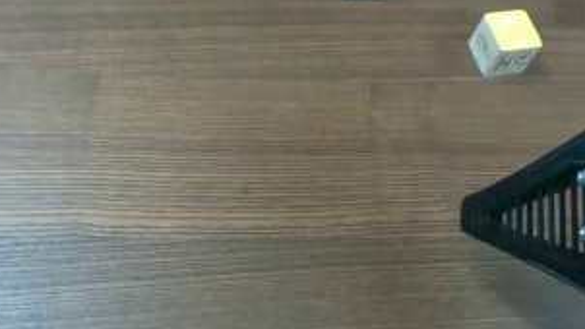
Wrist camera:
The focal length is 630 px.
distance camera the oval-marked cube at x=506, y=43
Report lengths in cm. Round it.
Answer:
~39 cm.
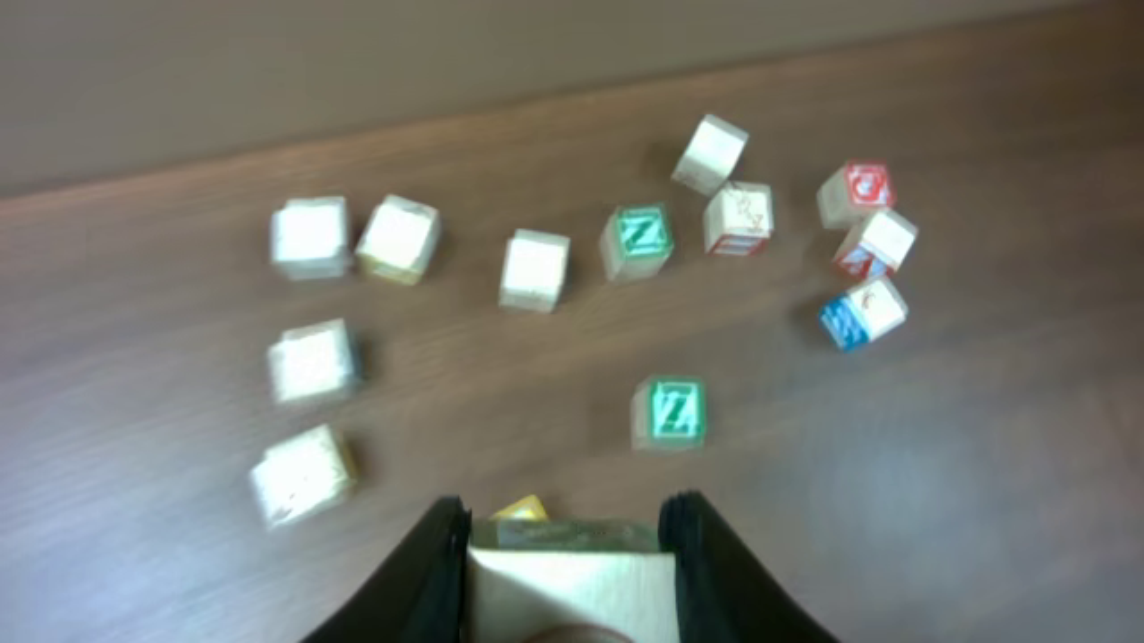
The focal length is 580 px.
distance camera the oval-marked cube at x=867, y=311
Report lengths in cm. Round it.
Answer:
~33 cm.
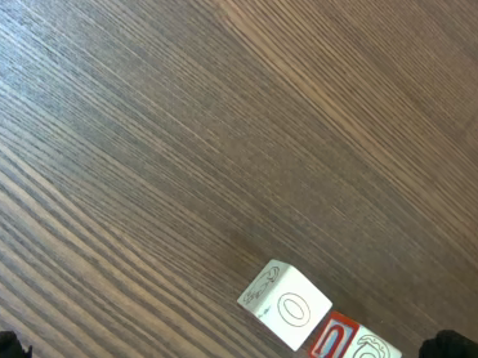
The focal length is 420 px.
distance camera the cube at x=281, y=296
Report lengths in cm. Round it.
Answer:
~20 cm.
